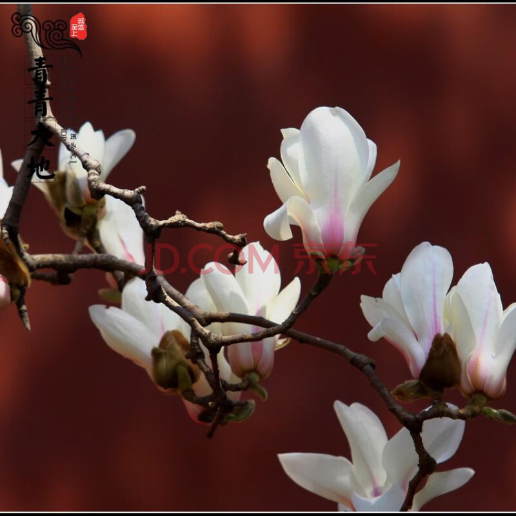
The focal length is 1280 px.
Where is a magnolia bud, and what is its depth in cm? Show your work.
Location: (173, 362)
Edge pixels: (169, 331), (175, 389)
Span in pixels = sqrt((175 - 169)^2 + (389 - 331)^2) = 58 px
True span ≈ 3.8 cm
Depth = focal length * true span / span in pixels = 1280 * 3.8 / 58 = 83.9 cm
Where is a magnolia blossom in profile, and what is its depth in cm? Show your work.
Location: (378, 463)
Edge pixels: (286, 471), (469, 469)
Span in pixels = sqrt((469 - 286)^2 + (471 - 469)^2) = 183 px
True span ≈ 11.9 cm
Depth = focal length * true span / span in pixels = 1280 * 11.9 / 183 = 83.2 cm
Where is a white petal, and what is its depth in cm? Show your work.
Location: (426, 289)
Edge pixels: (426, 355), (427, 242)
Span in pixels = sqrt((427 - 426)^2 + (355 - 242)^2) = 113 px
True span ≈ 6.9 cm
Depth = focal length * true span / span in pixels = 1280 * 6.9 / 113 = 78.2 cm
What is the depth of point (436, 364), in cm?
76.7
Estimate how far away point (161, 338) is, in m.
0.843
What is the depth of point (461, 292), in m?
0.768
